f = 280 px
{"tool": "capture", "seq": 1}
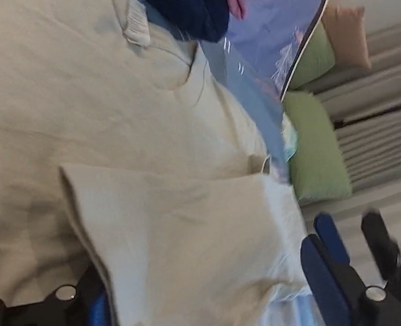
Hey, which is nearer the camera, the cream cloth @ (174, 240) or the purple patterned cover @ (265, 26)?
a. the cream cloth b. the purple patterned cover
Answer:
a
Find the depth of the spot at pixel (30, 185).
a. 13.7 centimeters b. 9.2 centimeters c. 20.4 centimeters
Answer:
b
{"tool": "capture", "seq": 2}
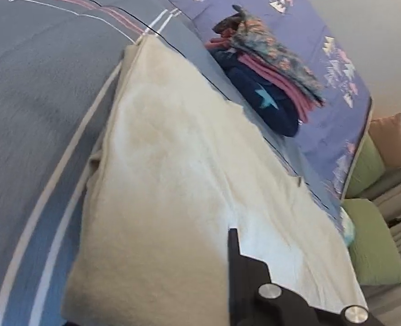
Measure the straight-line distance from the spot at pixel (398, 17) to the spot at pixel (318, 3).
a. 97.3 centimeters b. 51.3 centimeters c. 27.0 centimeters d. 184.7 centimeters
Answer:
b
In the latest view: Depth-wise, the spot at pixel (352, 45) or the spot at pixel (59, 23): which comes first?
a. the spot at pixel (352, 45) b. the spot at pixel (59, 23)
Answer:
b
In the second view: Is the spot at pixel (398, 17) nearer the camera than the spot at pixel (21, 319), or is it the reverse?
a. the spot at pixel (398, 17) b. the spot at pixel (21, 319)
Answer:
b
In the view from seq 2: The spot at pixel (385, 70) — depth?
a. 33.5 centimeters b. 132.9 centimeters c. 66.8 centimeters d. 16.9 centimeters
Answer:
b
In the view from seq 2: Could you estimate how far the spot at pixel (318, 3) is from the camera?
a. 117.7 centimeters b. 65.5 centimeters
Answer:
a
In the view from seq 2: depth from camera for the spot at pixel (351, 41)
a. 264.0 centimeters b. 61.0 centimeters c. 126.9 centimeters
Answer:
c
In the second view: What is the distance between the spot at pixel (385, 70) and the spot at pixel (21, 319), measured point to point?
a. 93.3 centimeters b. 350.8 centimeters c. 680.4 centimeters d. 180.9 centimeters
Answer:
d
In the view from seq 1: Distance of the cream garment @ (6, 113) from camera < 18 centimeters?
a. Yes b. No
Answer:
a
